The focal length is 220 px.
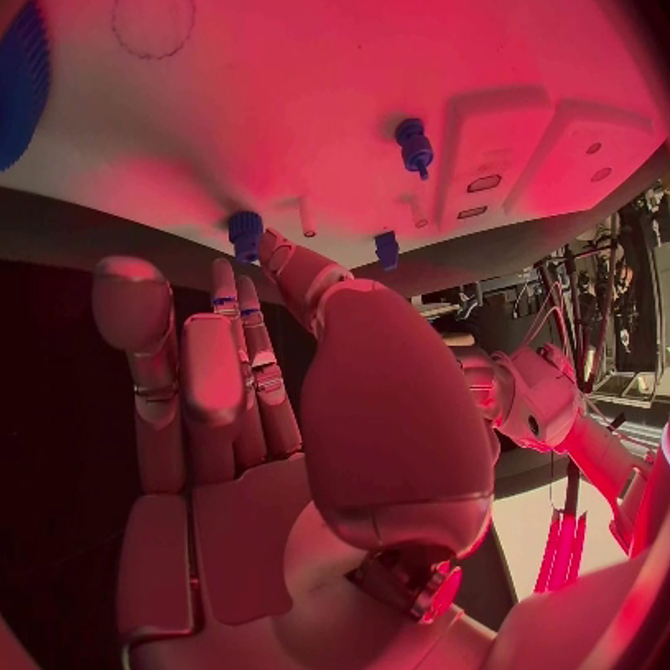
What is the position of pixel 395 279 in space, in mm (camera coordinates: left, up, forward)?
(-103, 74, 363)

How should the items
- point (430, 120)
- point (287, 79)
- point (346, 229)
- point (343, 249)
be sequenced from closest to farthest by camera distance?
1. point (287, 79)
2. point (430, 120)
3. point (346, 229)
4. point (343, 249)

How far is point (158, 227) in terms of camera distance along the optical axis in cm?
9.7

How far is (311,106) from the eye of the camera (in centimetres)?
6.6

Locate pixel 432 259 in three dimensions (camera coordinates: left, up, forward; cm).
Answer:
(-13.6, 8.2, 28.8)

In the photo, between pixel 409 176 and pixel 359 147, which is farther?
pixel 409 176

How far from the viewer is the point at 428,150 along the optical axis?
0.080 metres

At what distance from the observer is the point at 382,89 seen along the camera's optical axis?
0.063 m

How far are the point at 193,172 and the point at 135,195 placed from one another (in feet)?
0.106

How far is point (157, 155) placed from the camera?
0.192 feet

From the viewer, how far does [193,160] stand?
2.74 inches

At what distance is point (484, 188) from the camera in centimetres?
11.9

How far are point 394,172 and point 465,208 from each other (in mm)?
73

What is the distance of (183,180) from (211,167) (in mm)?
15

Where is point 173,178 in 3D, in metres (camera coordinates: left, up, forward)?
(0.071, 0.057, 0.073)

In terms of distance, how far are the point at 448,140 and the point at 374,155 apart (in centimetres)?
3.9

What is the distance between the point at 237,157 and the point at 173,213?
49 mm

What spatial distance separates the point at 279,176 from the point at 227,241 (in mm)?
62

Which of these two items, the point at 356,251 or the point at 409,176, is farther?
the point at 356,251

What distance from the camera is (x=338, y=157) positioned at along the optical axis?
95mm

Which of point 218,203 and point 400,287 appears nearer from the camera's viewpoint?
point 218,203

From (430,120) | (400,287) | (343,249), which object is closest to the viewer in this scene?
(430,120)

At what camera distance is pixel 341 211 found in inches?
5.62
